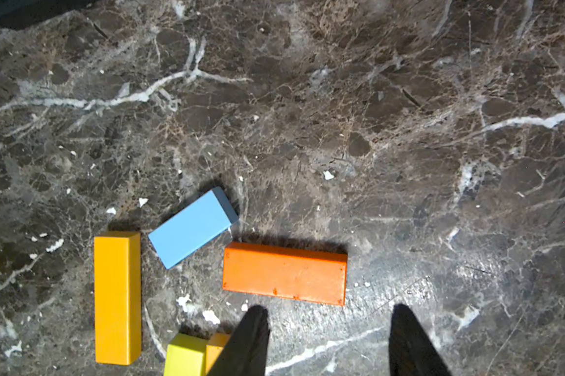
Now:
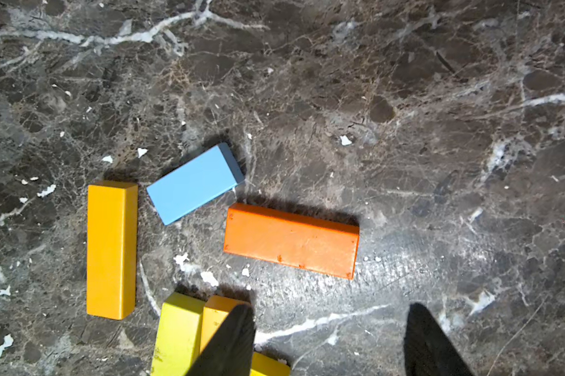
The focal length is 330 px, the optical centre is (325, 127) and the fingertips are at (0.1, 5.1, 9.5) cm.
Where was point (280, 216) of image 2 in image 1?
[273, 251]
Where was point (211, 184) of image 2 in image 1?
[207, 226]
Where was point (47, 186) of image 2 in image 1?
[55, 241]
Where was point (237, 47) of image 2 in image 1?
[225, 99]
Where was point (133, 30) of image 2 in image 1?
[131, 91]
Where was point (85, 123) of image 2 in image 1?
[90, 179]
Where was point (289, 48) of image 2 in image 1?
[272, 96]
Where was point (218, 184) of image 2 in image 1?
[213, 225]
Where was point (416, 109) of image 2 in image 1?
[390, 141]
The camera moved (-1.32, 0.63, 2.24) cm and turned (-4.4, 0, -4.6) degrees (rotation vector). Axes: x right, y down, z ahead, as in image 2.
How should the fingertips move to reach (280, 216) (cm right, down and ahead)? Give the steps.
Match in image 1: (273, 251)
Lens distortion: small
Without the rotation = (273, 251) rotated by (4.4, 0, 4.6) degrees = (266, 218)
Disparity in x = 266 - 280 = -14 px
Pixels from centre = 266 - 325 = -59 px
Depth = (focal length × move right - pixels from centre × move ahead) / disparity = (330 × (-1.32) - (-59) × 2.24) / (-14) = (-435.6 - (-132.16)) / (-14) = -303.44 / (-14) = 21.7 cm
Right of the camera ≈ -3.0 cm
Down from the camera ≈ 5.5 cm
Offset = (right, down, depth) - fingertips = (-3.0, 5.5, 21.7) - (0.1, 5.1, 9.5) = (-3.1, 0.4, 12.2) cm
Between the fingers? no
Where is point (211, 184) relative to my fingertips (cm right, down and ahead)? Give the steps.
Match in image 1: (207, 226)
Lens distortion: small
Without the rotation = (207, 226) rotated by (4.4, 0, 4.6) degrees = (203, 189)
Disparity in x = 203 - 211 = -8 px, too small to triangulate
Estimated depth ≈ 22.1 cm
Right of the camera ≈ -7.7 cm
Down from the camera ≈ 3.6 cm
Offset = (right, down, depth) - fingertips = (-7.7, 3.6, 22.1) - (0.1, 5.1, 9.5) = (-7.8, -1.5, 12.6) cm
Between the fingers? no
